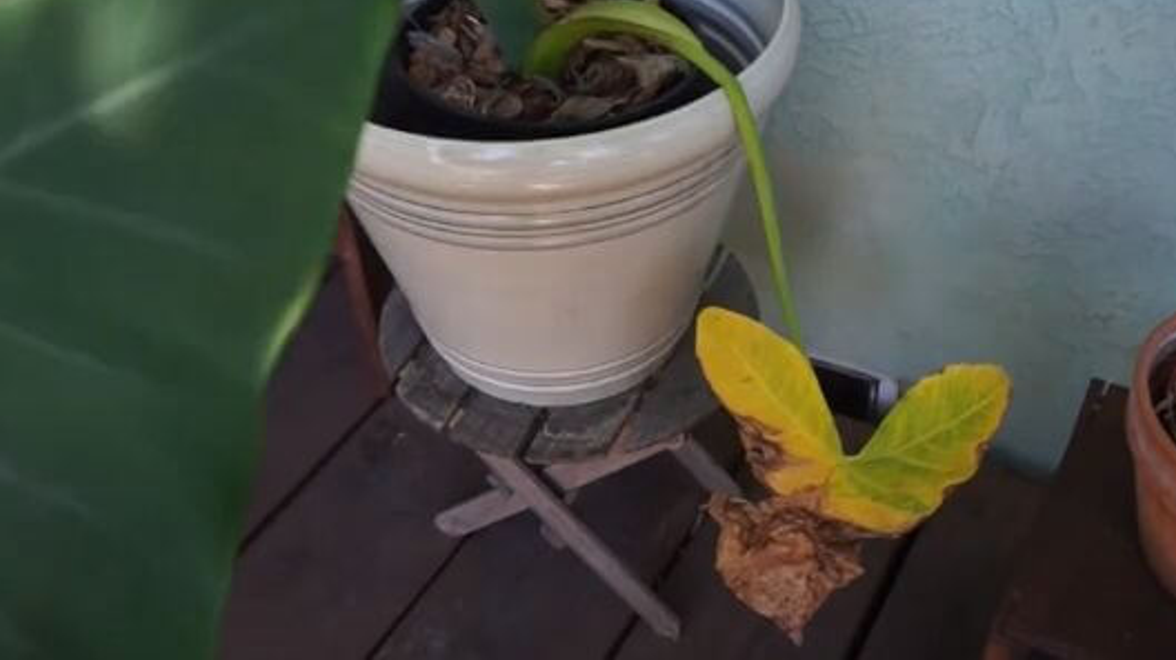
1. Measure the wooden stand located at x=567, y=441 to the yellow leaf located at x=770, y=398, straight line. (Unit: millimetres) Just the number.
285
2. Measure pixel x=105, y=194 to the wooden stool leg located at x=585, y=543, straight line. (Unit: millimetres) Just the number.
951
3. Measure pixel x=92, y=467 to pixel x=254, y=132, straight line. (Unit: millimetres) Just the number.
162
